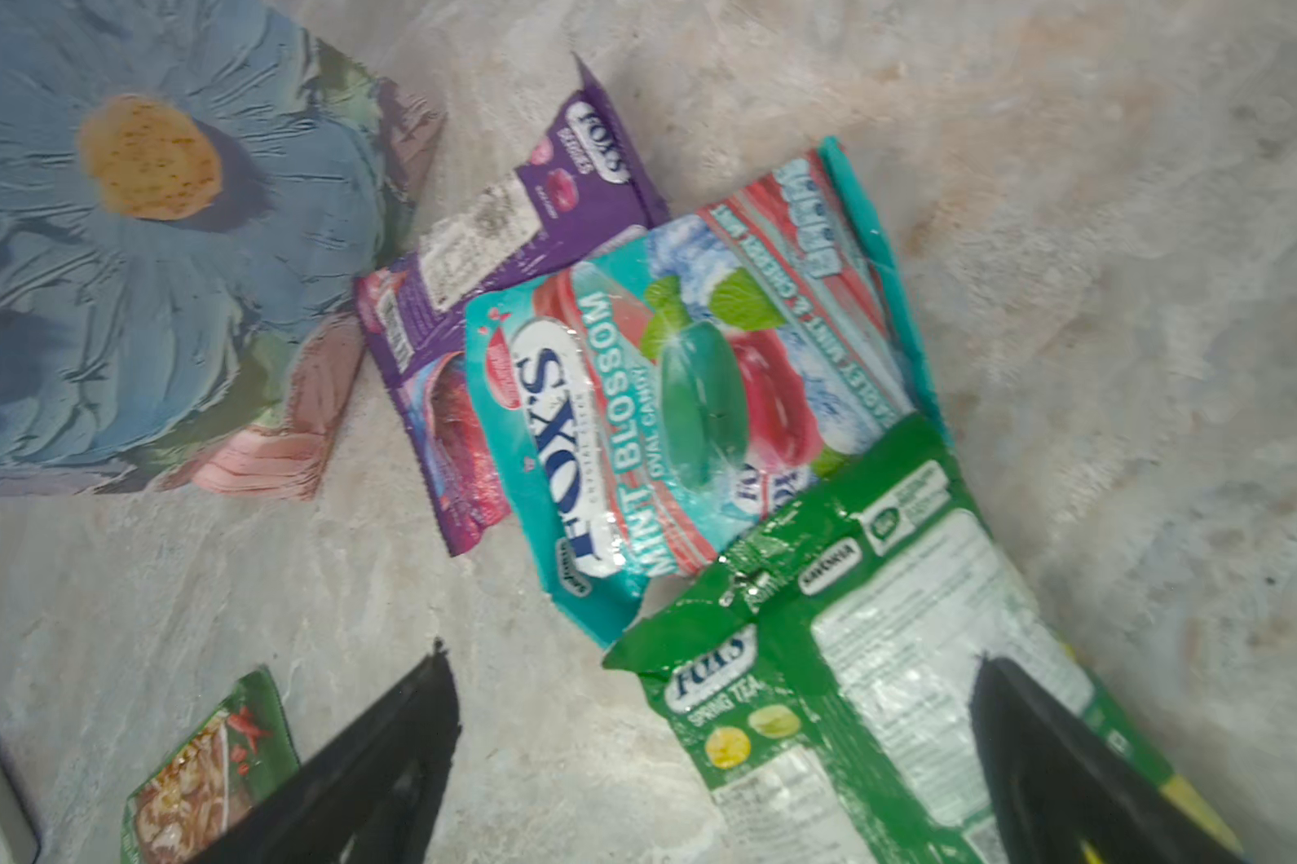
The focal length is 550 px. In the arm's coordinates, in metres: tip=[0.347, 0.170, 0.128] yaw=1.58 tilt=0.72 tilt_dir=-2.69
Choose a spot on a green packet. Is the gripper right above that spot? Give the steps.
Green packet: at (866, 691)
Spot straight below the gripper: (803, 596)
Error right in the picture ≈ 0.018 m
Error up in the picture ≈ -0.023 m
Picture right, in the arm's axes = (cos(yaw), sin(yaw)) = (cos(1.58), sin(1.58)) = (-0.009, 1.000)
Picture up, in the arm's axes = (-sin(yaw), cos(yaw)) = (-1.000, -0.009)
Move = error right × picture right + error up × picture up = 0.018 × (-0.009, 1.000) + (-0.023) × (-1.000, -0.009) = (0.023, 0.018) m
New position = tip + move = (0.347, 0.170) + (0.023, 0.018) = (0.370, 0.188) m
Distance to move = √(0.023² + 0.018²) = 0.029 m
Lined up (within 0.02 m)? 0.029 ≥ 0.02, so no
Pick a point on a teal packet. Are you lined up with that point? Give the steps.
Teal packet: at (679, 394)
Spot straight below the gripper: (803, 596)
Error right in the picture ≈ -0.037 m
Error up in the picture ≈ 0.059 m
Picture right, in the arm's axes = (cos(yaw), sin(yaw)) = (cos(1.58), sin(1.58)) = (-0.009, 1.000)
Picture up, in the arm's axes = (-sin(yaw), cos(yaw)) = (-1.000, -0.009)
Move = error right × picture right + error up × picture up = -0.037 × (-0.009, 1.000) + 0.059 × (-1.000, -0.009) = (-0.059, -0.038) m
New position = tip + move = (0.347, 0.170) + (-0.059, -0.038) = (0.288, 0.132) m
Distance to move = √((-0.059)² + (-0.038)²) = 0.070 m
Lined up (within 0.02 m)? 0.070 ≥ 0.02, so no
